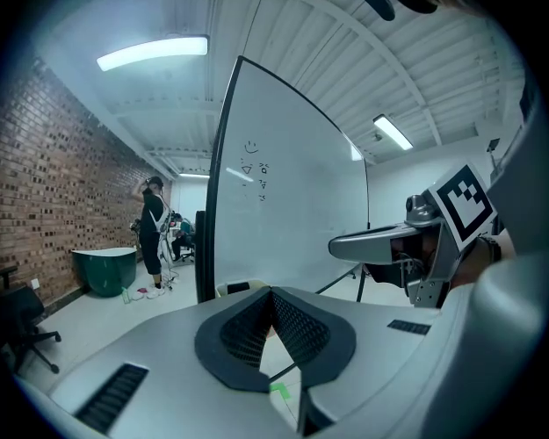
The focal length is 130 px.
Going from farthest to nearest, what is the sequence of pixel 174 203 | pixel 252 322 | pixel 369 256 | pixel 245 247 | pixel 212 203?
1. pixel 174 203
2. pixel 245 247
3. pixel 212 203
4. pixel 369 256
5. pixel 252 322

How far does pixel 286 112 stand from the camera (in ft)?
1.36

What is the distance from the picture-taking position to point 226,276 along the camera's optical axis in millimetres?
287

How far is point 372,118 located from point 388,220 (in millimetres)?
2452

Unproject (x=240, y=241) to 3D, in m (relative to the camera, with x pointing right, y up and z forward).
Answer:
(-0.083, -0.052, 0.312)

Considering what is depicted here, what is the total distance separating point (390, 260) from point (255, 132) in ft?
1.33

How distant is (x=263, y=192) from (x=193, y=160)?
4265 mm

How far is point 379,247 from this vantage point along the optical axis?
0.11 m

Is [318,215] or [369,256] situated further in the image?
[318,215]

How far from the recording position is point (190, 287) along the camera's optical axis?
5.762 ft

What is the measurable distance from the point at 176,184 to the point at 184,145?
1.53 metres

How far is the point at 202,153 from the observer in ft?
10.43

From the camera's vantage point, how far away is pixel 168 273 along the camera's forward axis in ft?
6.27

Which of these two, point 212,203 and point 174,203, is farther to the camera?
point 174,203

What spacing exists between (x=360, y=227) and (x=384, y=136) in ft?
7.23

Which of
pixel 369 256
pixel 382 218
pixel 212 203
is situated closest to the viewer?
pixel 369 256

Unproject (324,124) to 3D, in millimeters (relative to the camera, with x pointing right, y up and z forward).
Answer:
(263, 501, 586)

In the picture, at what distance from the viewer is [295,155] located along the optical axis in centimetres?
43.5

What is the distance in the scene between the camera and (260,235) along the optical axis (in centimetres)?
34.7

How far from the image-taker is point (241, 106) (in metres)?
0.30

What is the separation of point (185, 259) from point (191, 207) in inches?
70.10

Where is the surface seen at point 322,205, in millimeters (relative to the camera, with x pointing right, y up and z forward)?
(203, 57, 536)

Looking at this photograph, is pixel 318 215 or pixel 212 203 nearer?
pixel 212 203
